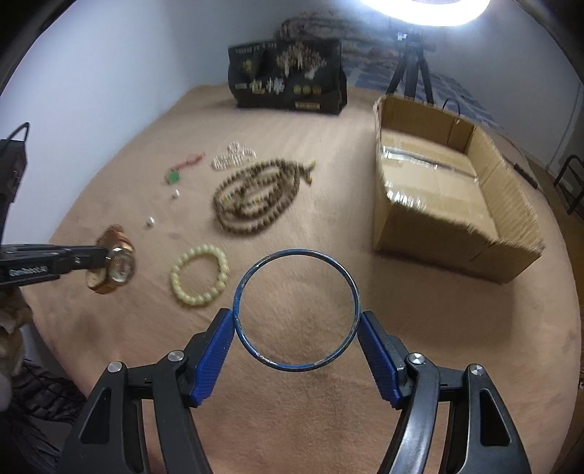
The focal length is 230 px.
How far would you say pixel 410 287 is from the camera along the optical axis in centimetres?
16.7

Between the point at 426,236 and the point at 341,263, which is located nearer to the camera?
the point at 426,236

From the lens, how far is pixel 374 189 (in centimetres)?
22.9

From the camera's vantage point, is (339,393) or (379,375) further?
(339,393)

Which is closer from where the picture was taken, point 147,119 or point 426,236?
point 426,236

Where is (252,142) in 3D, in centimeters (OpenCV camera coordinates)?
(-6.3, -16.6, 30.3)

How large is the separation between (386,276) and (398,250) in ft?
0.077

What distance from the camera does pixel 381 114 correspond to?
279 millimetres

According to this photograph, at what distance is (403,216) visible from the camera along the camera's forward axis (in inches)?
5.30

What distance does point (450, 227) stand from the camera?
12.2 cm

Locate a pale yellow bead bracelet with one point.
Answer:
(199, 275)

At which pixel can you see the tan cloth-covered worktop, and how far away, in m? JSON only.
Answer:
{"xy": [419, 346], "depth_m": 0.142}

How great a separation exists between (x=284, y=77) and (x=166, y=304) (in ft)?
1.345

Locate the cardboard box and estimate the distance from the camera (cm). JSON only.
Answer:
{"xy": [438, 190], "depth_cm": 22.1}

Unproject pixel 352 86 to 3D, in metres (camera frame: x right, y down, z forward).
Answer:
(0.164, -0.471, 0.491)

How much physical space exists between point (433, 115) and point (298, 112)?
0.240 m

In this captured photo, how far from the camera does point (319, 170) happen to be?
9.94 inches

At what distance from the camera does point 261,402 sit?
0.131 m

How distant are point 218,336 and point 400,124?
37.1cm

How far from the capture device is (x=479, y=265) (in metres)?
0.144

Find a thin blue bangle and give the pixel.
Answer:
(296, 308)

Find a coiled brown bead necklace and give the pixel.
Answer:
(255, 197)
